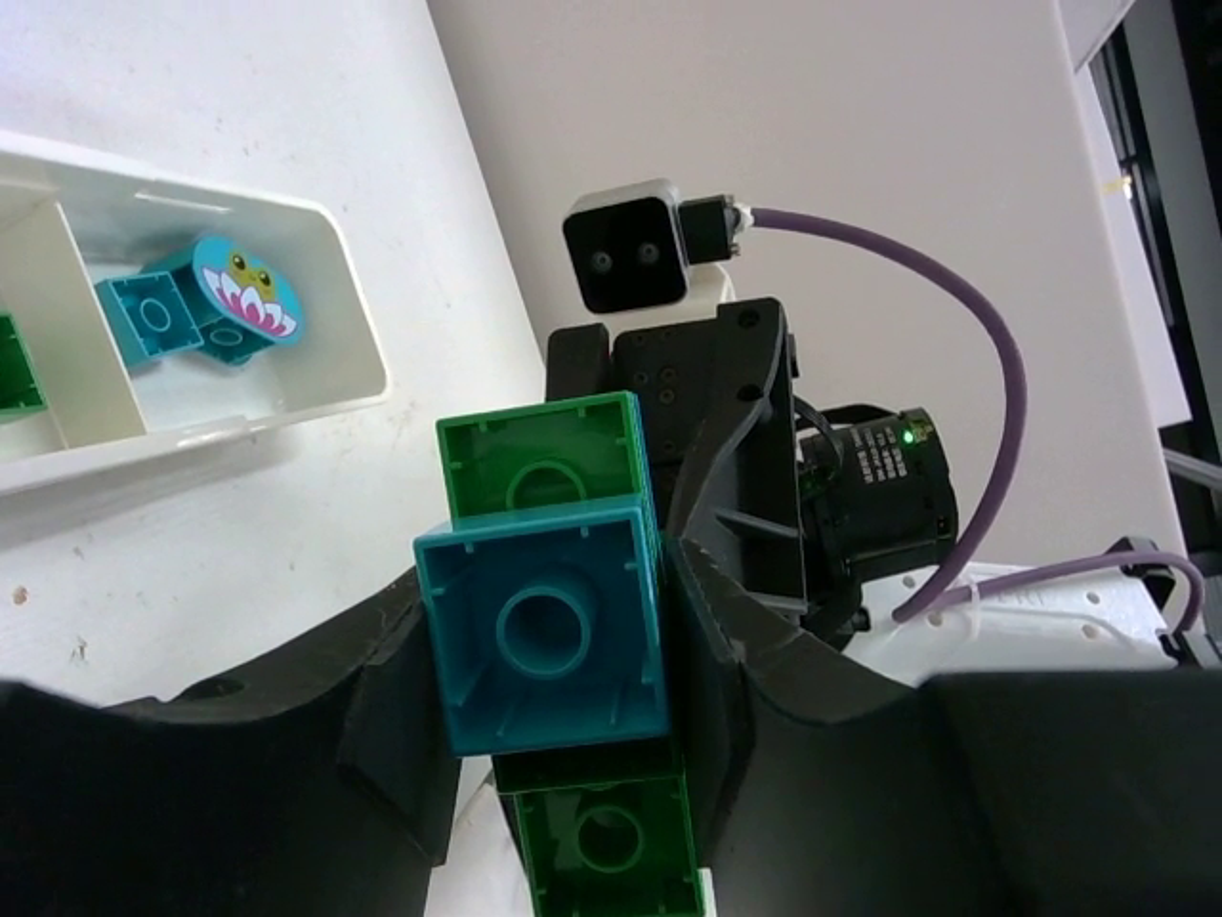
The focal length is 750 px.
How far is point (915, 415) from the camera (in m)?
0.29
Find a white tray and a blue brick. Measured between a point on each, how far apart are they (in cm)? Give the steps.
White tray: at (86, 214), depth ~ 26.0 cm
Blue brick: at (541, 597), depth ~ 11.6 cm
Gap across the image ~ 20.6 cm
Depth gap = 26.0 - 11.6 = 14.4 cm
Straight-line distance = sqrt(gap across the image**2 + depth gap**2) = sqrt(20.6**2 + 14.4**2) = 25.1 cm
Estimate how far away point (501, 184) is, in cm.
79.1
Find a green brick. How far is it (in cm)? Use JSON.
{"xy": [608, 849], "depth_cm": 12.3}
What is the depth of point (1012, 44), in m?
0.65
